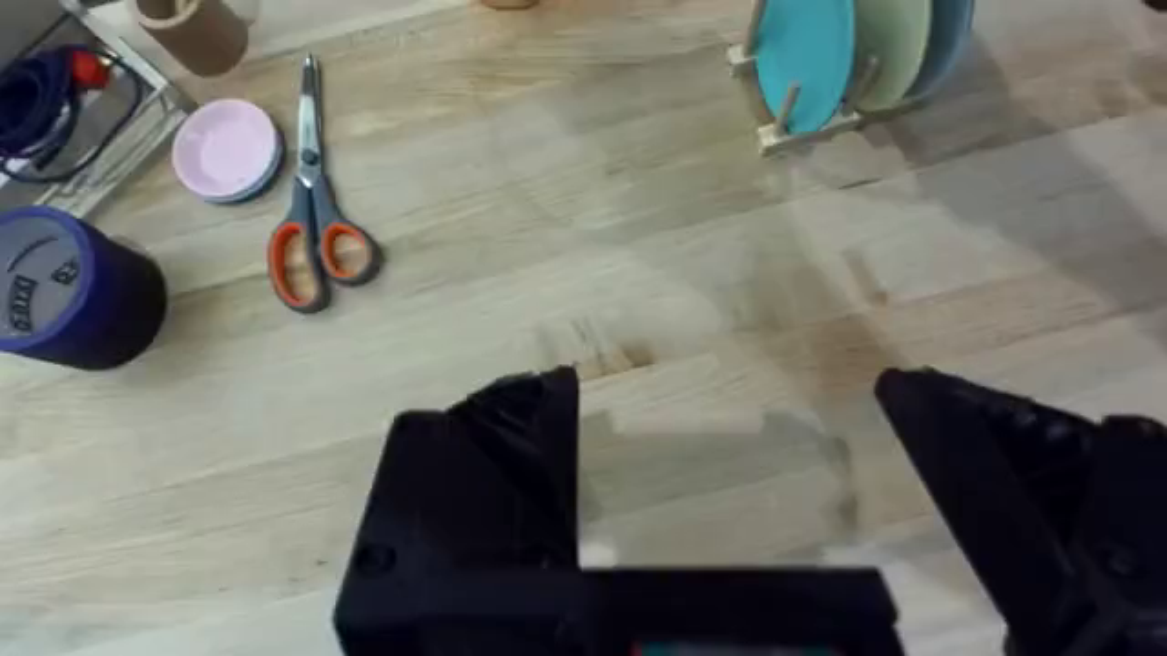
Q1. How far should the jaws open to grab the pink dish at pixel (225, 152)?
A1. 79 millimeters.

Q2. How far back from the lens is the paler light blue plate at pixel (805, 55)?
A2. 427 millimeters.

